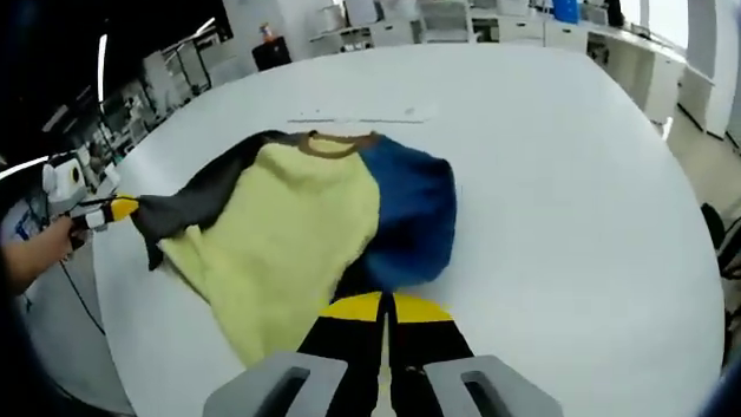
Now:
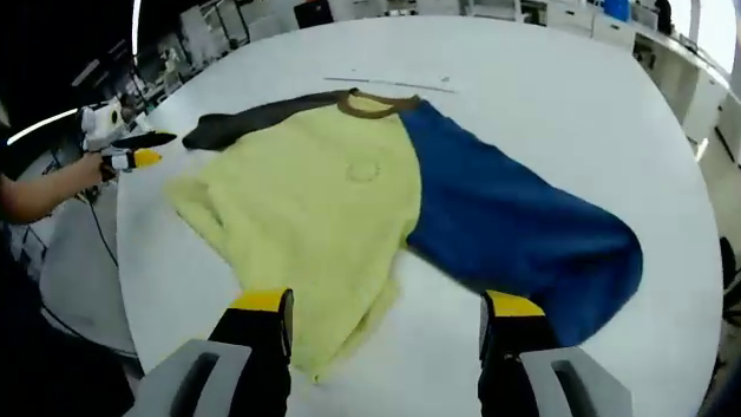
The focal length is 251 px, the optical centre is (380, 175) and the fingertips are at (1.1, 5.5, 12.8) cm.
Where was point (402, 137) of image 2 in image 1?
[364, 173]
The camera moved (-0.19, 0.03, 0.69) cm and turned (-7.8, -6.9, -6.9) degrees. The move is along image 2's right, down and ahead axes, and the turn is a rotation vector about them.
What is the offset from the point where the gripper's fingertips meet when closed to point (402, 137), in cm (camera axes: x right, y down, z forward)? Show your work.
Match in image 1: (364, 173)
Lens distortion: small
Corrected for the turn = (364, 173) rotated by (7.8, 6.9, 6.9) degrees = (397, 139)
Parallax in x = 397 − 402 = -5 px, too small to triangulate
Depth by eye ≈ 28.8 cm
Right of the camera = (x − centre x) × depth / focal length = (402 − 380) × 28.8 / 251 = 2.5 cm
Down from the camera = (y − centre y) × depth / focal length = (137 − 175) × 28.8 / 251 = -4.4 cm
Offset = (right, down, depth) − fingertips = (2.5, -4.4, 28.8) − (1.1, 5.5, 12.8) = (1.4, -9.9, 16.0) cm
If I closed now, would that point be between the fingertips? no
